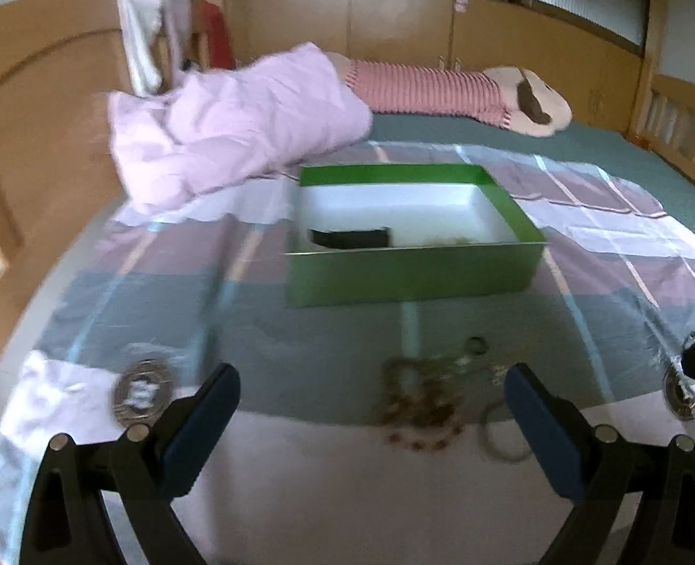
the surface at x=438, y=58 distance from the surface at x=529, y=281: 106 centimeters
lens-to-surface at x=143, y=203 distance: 47 centimeters
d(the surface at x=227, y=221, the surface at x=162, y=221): 13 centimeters
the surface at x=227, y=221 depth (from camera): 45 centimeters
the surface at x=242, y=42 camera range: 92 centimeters
